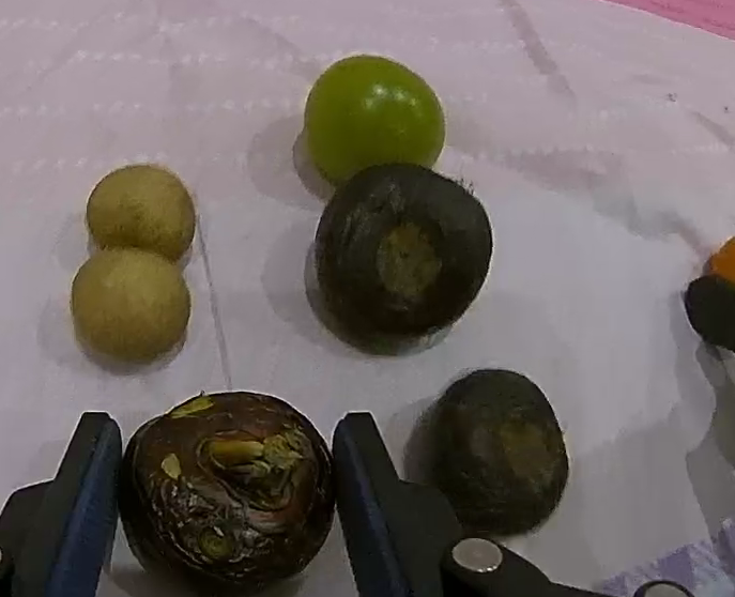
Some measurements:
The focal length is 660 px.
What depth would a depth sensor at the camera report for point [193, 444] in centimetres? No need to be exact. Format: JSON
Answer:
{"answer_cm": 10}
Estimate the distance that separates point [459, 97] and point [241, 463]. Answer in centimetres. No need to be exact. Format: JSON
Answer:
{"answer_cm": 15}
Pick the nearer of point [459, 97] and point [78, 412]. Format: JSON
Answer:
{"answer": "point [78, 412]"}
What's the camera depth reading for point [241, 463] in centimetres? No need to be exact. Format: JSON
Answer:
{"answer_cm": 10}
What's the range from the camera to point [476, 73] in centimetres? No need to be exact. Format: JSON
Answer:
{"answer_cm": 22}
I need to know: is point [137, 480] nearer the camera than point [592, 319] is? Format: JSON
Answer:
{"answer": true}
